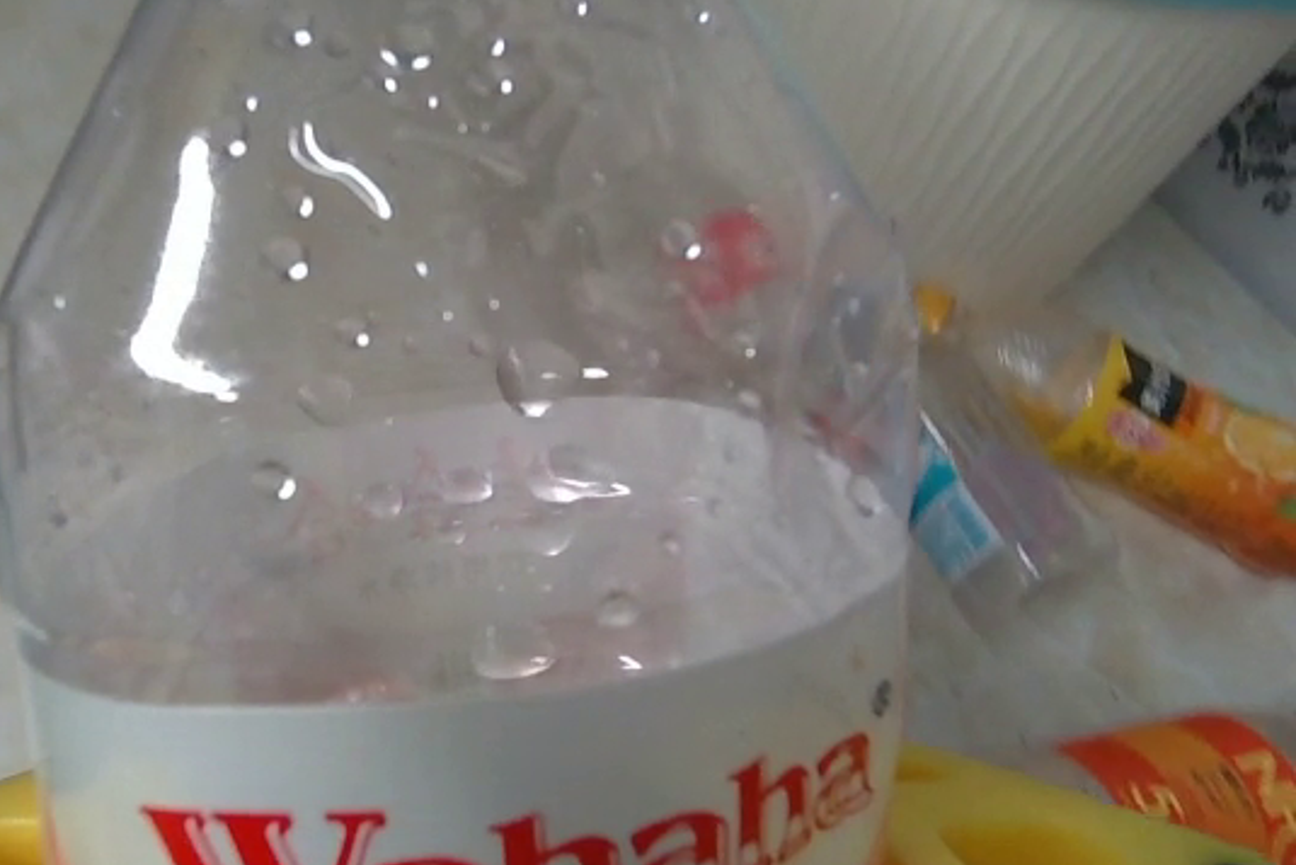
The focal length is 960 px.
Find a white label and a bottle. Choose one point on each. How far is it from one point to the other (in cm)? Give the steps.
White label: at (669, 822), depth ≈ 3.4 cm
Bottle: at (1115, 415), depth ≈ 40.0 cm
Offset in the image plane ≈ 24.6 cm
Depth offset = 40.0 - 3.4 = 36.6 cm
Straight-line distance = √(offset in the image plane² + depth offset²) = √(24.6² + 36.6²) = 44.1 cm
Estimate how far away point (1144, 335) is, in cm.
51.1
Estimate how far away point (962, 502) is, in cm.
36.6
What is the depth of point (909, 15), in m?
0.350
